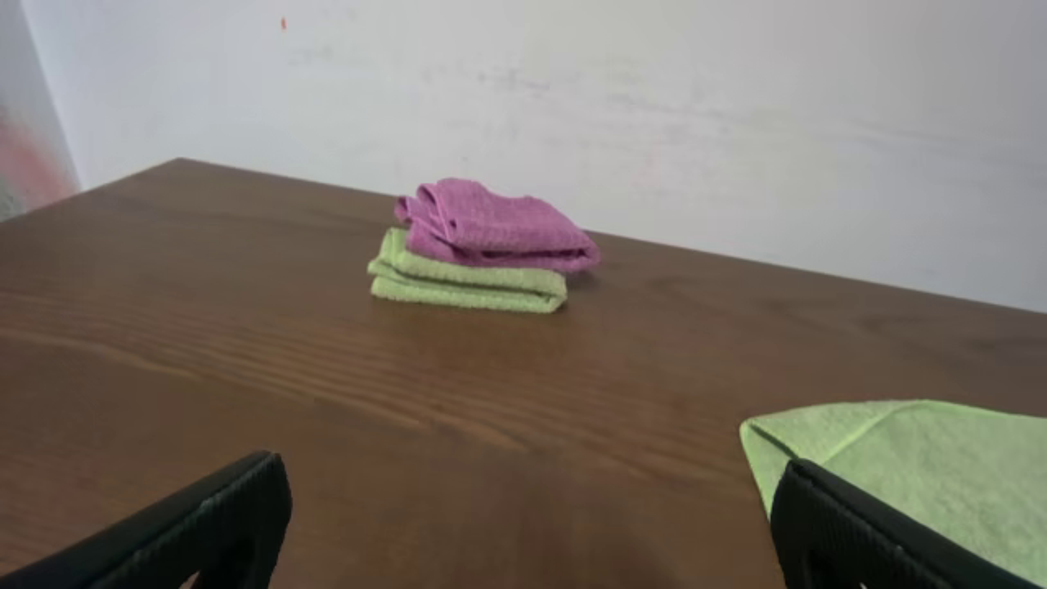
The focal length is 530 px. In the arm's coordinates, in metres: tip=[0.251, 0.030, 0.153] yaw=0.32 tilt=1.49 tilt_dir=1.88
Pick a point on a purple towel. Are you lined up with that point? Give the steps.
Purple towel: at (478, 228)
Spot straight below the gripper: below the picture
Gap right in the picture ≈ -0.029 m
Gap up in the picture ≈ 0.325 m
Picture right, in the arm's axes = (cos(yaw), sin(yaw)) = (cos(0.32), sin(0.32)) = (0.949, 0.315)
Picture up, in the arm's axes = (-sin(yaw), cos(yaw)) = (-0.315, 0.949)
Move = gap right × picture right + gap up × picture up = -0.029 × (0.949, 0.315) + 0.325 × (-0.315, 0.949) = (-0.130, 0.299) m
New position = tip + move = (0.251, 0.030) + (-0.130, 0.299) = (0.121, 0.329) m
Length of the move = √((-0.130)² + 0.299²) = 0.326 m
Lined up (within 0.02 m)? 0.326 ≥ 0.02, so no
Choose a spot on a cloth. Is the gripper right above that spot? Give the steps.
Cloth: at (416, 278)
Spot straight below the gripper: below the picture
Gap right in the picture ≈ -0.076 m
Gap up in the picture ≈ 0.317 m
Picture right, in the arm's axes = (cos(yaw), sin(yaw)) = (cos(0.32), sin(0.32)) = (0.949, 0.315)
Picture up, in the arm's axes = (-sin(yaw), cos(yaw)) = (-0.315, 0.949)
Move = gap right × picture right + gap up × picture up = -0.076 × (0.949, 0.315) + 0.317 × (-0.315, 0.949) = (-0.172, 0.277) m
New position = tip + move = (0.251, 0.030) + (-0.172, 0.277) = (0.079, 0.307) m
Length of the move = √((-0.172)² + 0.277²) = 0.326 m
Lined up (within 0.02 m)? 0.326 ≥ 0.02, so no
